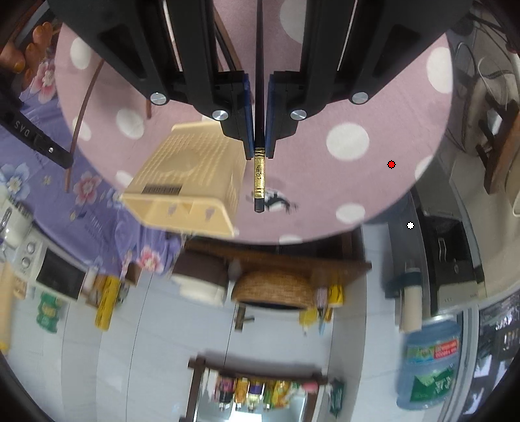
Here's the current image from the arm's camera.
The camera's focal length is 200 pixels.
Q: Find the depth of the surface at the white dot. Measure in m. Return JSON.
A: {"result_m": 0.691}
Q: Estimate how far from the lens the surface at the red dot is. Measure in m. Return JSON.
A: {"result_m": 0.287}
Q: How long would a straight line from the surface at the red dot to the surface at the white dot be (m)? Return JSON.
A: {"result_m": 0.614}
